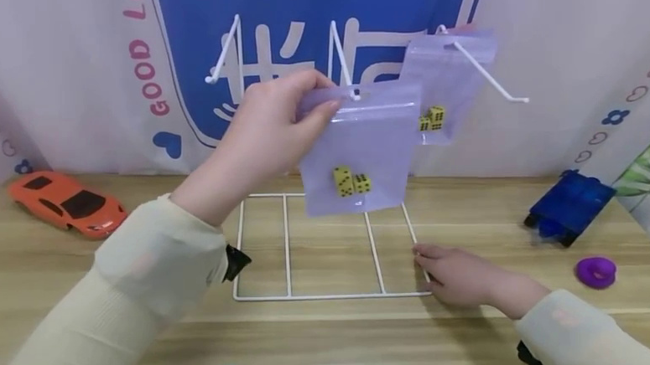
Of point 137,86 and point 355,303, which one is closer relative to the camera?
point 355,303

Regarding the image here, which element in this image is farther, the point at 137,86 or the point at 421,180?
the point at 421,180

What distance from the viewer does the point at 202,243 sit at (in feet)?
0.83

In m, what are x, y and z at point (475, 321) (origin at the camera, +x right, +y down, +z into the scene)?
(0.186, 0.191, 0.485)

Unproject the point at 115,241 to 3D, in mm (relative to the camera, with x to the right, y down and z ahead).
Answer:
(-134, 42, 253)

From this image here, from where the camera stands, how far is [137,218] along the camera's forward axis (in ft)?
0.83

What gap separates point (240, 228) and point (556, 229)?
1.494ft

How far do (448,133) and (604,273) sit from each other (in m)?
0.29

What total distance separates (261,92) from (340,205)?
6.02 inches

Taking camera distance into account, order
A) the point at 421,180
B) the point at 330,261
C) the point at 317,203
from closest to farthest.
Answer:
the point at 317,203, the point at 330,261, the point at 421,180

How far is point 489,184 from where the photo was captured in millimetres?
715

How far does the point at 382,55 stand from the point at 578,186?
40.3cm

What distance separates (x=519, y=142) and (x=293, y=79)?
51.9 centimetres

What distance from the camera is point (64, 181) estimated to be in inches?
22.51

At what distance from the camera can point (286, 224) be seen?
585 mm

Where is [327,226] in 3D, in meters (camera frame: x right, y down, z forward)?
(0.003, 0.072, 0.594)

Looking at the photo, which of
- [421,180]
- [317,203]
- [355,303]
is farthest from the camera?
[421,180]

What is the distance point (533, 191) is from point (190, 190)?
0.63 meters

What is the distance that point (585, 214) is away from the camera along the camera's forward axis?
1.981ft

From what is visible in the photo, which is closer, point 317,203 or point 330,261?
point 317,203

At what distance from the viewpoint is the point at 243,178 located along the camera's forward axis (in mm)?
270

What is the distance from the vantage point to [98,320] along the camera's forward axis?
23.0 cm

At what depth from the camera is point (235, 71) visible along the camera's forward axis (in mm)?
516
